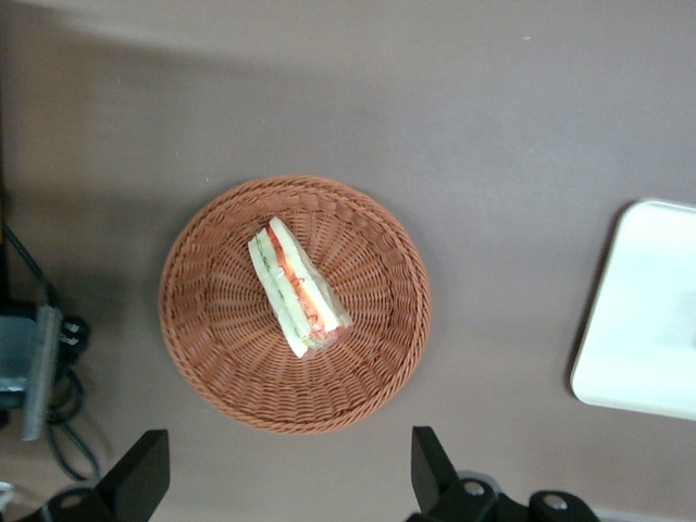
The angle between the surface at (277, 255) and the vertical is 38 deg.
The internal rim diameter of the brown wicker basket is 272 mm.
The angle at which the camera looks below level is 79 deg.
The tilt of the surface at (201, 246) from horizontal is 59 deg.
